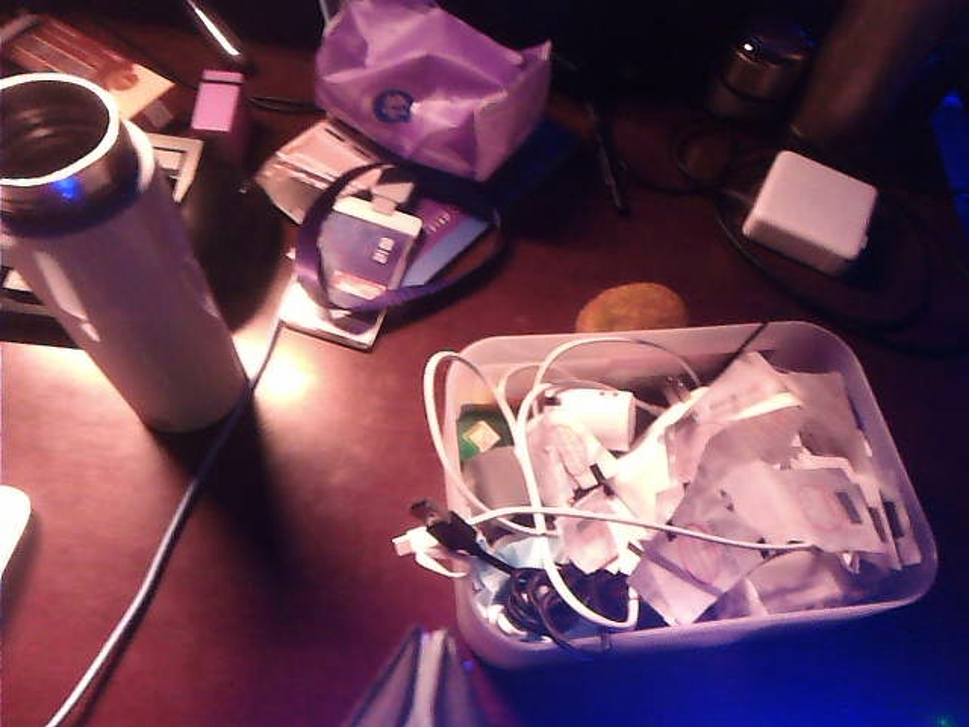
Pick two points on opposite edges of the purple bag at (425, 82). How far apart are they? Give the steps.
True size: about 15.0 cm
Edge pixels: (321, 45), (536, 122)
Size in the image = sqrt((536 - 321)^2 + (122 - 45)^2) = 228 px
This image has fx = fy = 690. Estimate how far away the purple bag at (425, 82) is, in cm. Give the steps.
Distance = focal length * true size / size in the image = 690 * 15.0 / 228 = 45.4 cm
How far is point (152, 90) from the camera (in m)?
0.494
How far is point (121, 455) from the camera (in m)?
0.389
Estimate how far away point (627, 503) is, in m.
0.326
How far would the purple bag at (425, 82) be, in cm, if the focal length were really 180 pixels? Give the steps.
Distance = focal length * true size / size in the image = 180 * 15.0 / 228 = 11.8 cm
